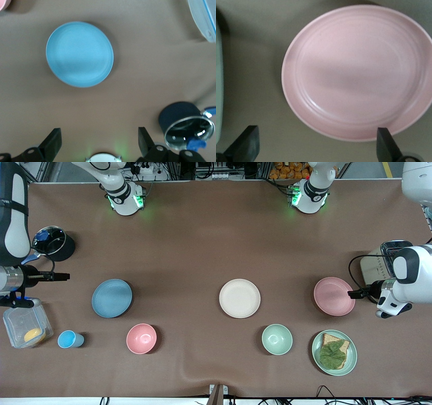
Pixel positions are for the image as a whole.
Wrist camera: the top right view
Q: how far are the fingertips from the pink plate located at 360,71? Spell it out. One hundred thirty millimetres.
